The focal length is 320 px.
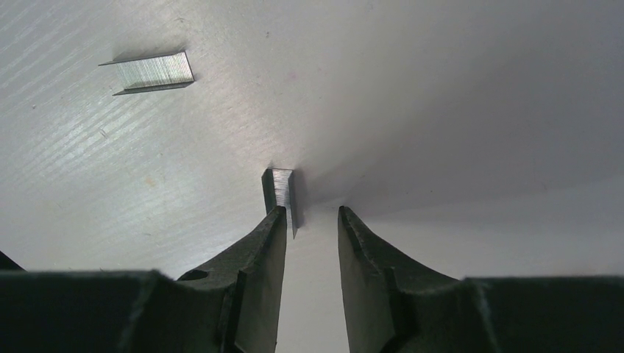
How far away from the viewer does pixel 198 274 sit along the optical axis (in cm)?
7.4

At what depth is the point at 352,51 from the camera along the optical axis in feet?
0.36

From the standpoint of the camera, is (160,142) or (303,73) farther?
(160,142)

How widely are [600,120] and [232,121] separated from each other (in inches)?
5.35

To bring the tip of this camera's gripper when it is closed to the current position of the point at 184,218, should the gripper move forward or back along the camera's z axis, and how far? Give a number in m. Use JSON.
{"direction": "forward", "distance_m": 0.023}

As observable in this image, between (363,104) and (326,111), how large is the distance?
0.57 inches

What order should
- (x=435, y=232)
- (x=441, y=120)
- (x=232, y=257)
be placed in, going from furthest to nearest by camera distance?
(x=435, y=232)
(x=441, y=120)
(x=232, y=257)

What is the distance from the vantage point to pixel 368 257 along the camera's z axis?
8.7 cm

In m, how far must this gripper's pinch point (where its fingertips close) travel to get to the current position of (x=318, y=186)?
0.01

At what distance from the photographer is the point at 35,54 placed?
13.4 cm

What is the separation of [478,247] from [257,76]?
0.12 m

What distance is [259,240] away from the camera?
0.324 feet

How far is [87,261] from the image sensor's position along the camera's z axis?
21.3cm

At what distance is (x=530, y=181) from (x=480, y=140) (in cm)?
2.8

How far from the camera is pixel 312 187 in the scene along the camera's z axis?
0.14m

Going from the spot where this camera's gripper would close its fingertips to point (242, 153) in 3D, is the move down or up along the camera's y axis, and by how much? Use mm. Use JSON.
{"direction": "up", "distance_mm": 28}

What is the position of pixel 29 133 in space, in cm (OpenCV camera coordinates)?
(-14.5, -2.2, 15.9)

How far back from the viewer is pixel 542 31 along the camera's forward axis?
97 millimetres

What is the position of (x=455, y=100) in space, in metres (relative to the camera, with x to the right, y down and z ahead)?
(0.050, -0.027, 0.113)

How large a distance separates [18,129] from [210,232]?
109 mm

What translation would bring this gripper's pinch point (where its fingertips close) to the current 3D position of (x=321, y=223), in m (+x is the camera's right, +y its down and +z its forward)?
(0.005, 0.006, 0.007)

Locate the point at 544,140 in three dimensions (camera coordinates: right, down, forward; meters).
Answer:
(0.084, -0.013, 0.115)

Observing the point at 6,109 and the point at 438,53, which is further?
the point at 6,109

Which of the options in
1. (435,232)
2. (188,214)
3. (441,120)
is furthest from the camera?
(188,214)

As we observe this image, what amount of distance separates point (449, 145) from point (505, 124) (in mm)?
20

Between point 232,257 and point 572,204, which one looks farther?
point 572,204

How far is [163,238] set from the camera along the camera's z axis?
185 millimetres
